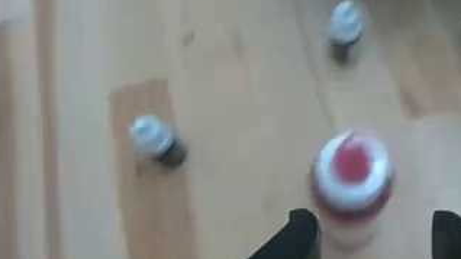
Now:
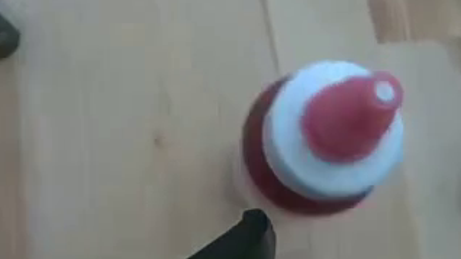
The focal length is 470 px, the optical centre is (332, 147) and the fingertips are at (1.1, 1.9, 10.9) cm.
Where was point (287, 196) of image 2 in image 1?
[334, 216]
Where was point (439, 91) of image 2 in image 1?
[460, 147]
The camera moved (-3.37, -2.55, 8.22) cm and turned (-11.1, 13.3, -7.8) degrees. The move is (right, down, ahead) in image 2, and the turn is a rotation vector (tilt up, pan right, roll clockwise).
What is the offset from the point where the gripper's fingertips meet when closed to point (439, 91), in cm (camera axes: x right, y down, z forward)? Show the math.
Same point in image 1: (460, 147)
Lens distortion: small
With the camera's turn undone = (460, 147) rotated by (11.1, -13.3, 7.8) degrees = (354, 66)
Disparity in x = 354 - 439 = -85 px
Pixels from centre = 354 - 332 = 22 px
Depth = (focal length * move right - pixels from centre * move ahead) / disparity = (470 * (-3.37) - 22 * 8.22) / (-85) = (-1583.9 - 180.84) / (-85) = -1764.74 / (-85) = 20.8 cm
Right of the camera = (x - centre x) * depth / focal length = (439 - 332) * 20.8 / 470 = 4.7 cm
Down from the camera = (y - centre y) * depth / focal length = (91 - 147) * 20.8 / 470 = -2.5 cm
Offset = (right, down, depth) - fingertips = (4.7, -2.5, 20.8) - (1.1, 1.9, 10.9) = (3.6, -4.4, 9.9) cm
Is that point where the fingertips would close? no
